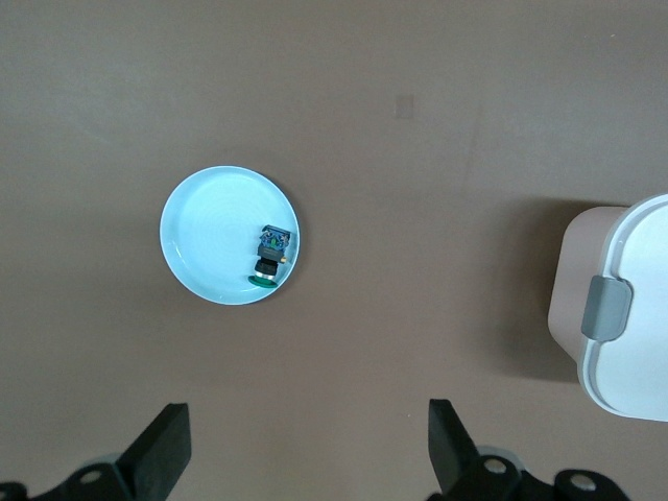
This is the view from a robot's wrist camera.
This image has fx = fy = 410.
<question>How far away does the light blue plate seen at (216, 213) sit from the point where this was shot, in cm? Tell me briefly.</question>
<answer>53 centimetres, roughly.</answer>
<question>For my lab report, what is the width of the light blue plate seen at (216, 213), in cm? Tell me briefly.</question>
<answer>The light blue plate seen at (216, 213): about 18 centimetres.</answer>
